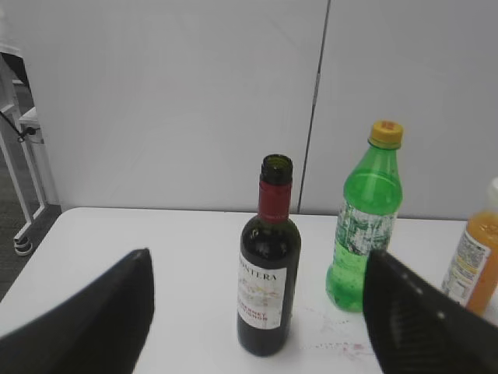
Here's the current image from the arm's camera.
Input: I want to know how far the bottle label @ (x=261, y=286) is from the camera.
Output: Around 370 millimeters.
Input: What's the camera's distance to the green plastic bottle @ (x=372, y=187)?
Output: Around 405 millimeters.
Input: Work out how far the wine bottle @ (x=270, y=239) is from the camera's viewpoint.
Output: Around 351 millimeters.
